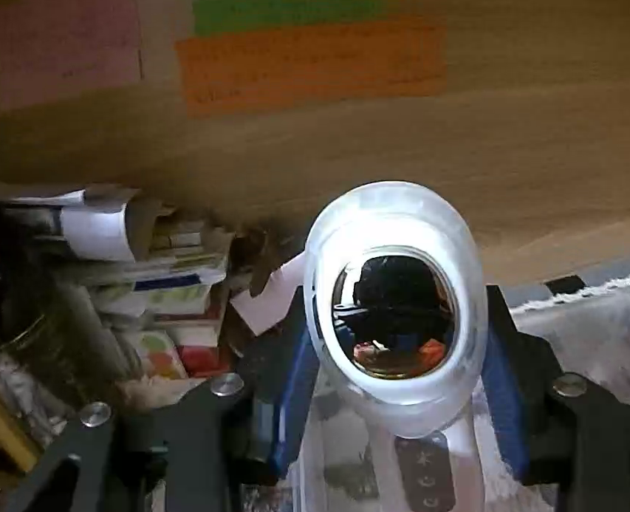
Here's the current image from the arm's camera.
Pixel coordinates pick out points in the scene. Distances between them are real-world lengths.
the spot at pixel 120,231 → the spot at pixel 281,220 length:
164 mm
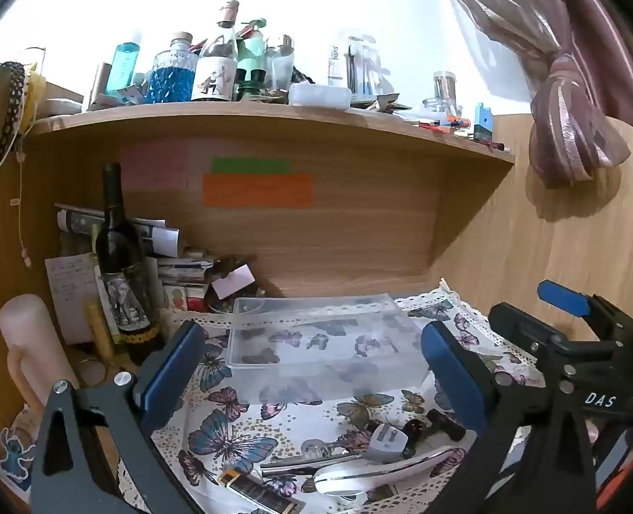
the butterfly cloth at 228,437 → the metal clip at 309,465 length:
95 mm
